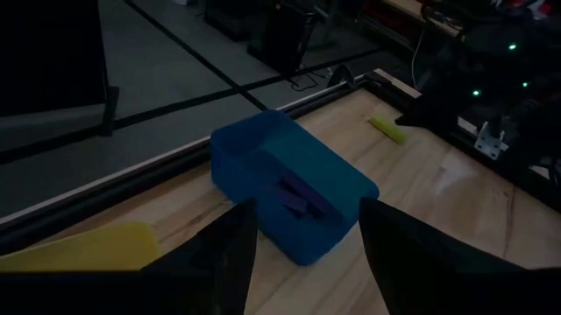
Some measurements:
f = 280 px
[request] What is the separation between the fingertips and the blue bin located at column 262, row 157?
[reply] 0.310 m
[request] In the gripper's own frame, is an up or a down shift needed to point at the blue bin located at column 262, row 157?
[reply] down
